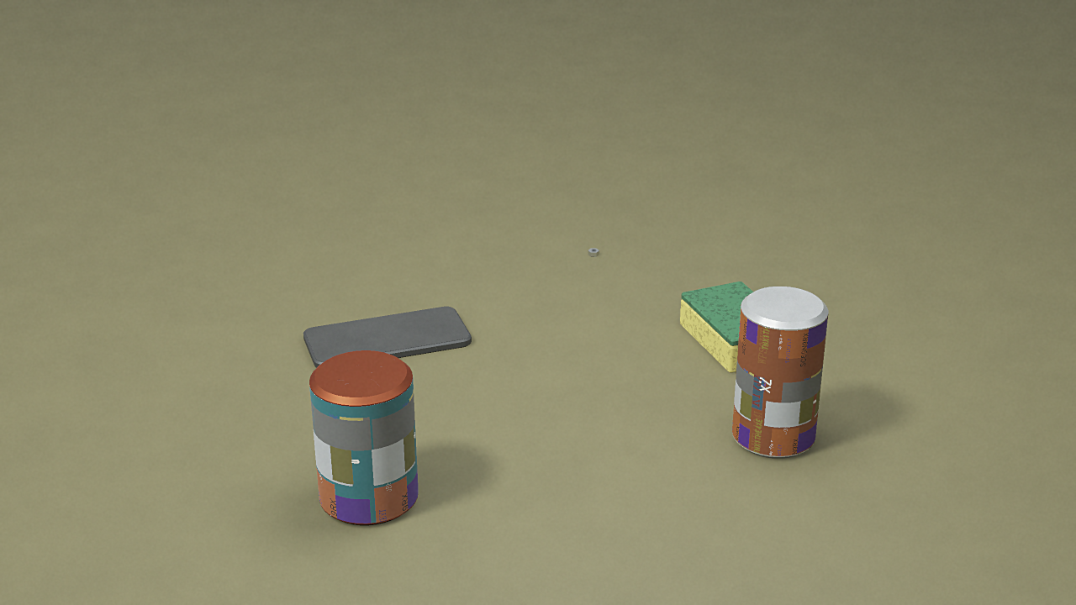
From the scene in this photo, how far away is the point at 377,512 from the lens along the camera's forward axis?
1.082m

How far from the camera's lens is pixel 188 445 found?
1.184 metres

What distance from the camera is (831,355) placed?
4.292 feet

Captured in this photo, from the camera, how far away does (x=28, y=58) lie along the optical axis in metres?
2.020

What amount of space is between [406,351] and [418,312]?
69 millimetres

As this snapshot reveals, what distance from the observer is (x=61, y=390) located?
1.258 meters

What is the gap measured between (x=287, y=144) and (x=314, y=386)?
2.439ft

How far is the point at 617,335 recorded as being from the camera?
1341mm

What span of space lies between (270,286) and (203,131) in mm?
429

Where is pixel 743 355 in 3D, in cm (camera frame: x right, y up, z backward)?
(15.8, -4.1, -114.2)

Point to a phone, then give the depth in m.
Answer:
(390, 334), 1.326 m

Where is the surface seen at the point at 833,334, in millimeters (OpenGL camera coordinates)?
(266, -29, -1342)

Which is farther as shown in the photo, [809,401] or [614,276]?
[614,276]

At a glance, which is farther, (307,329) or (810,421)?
(307,329)

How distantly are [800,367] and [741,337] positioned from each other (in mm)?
50

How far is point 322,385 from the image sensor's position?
1.053 meters

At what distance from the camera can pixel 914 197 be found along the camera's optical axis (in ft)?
5.282

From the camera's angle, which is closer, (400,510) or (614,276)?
(400,510)
